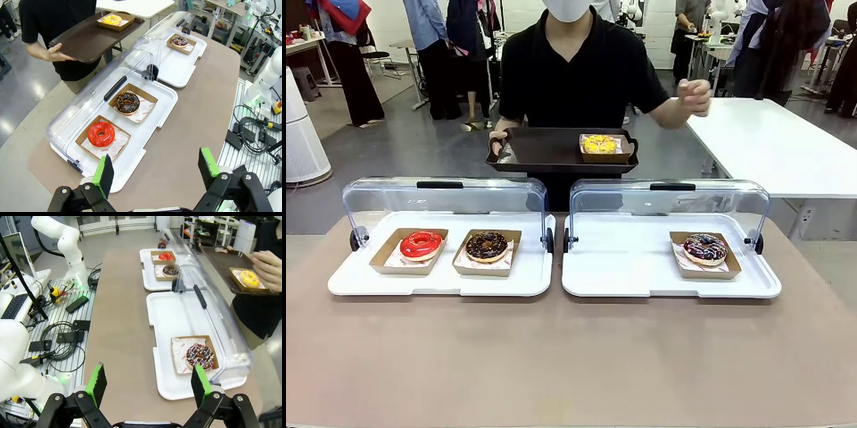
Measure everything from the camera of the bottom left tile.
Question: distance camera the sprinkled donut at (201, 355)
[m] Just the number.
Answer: 0.49

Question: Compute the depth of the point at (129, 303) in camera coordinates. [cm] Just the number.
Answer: 71

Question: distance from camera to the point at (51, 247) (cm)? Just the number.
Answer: 351

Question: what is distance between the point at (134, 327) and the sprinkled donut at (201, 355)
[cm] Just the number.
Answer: 27

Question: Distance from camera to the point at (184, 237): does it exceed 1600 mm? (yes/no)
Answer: yes

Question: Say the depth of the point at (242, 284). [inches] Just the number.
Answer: 18

